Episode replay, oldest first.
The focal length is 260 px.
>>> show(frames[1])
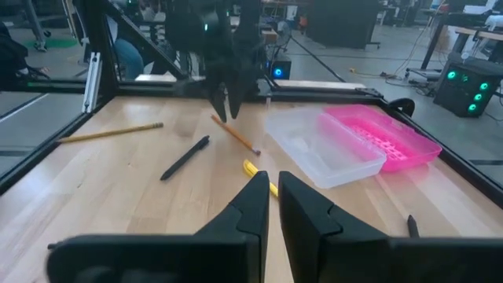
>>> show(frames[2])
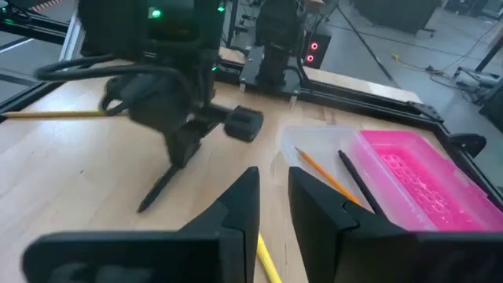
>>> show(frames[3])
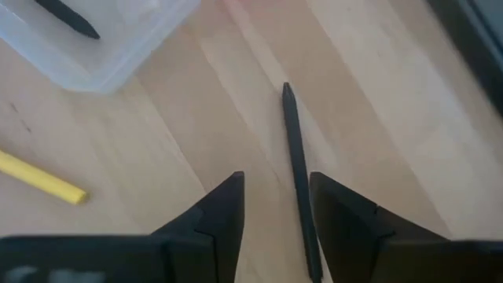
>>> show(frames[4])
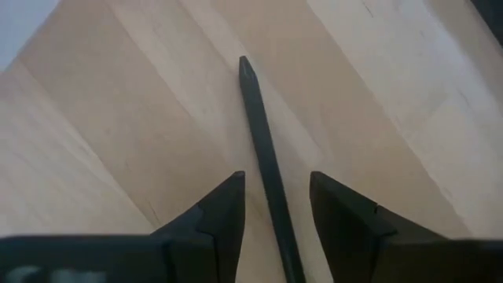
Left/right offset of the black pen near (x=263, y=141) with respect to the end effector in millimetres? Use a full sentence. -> The left/right gap between the gripper fingers and the black pen near (x=263, y=141) measures 4 millimetres to the left.
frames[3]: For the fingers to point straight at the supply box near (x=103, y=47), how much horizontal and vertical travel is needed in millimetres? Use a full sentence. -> To center the supply box near (x=103, y=47) on the tool axis, the gripper moves 109 millimetres to the left and 54 millimetres up.
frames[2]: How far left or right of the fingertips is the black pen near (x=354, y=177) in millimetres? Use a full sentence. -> The side offset from the fingertips to the black pen near (x=354, y=177) works out to 142 millimetres to the right.
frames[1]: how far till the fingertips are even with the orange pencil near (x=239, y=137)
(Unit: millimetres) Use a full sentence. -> Along where the gripper points, the separation between its tips and the orange pencil near (x=239, y=137) is 374 millimetres.
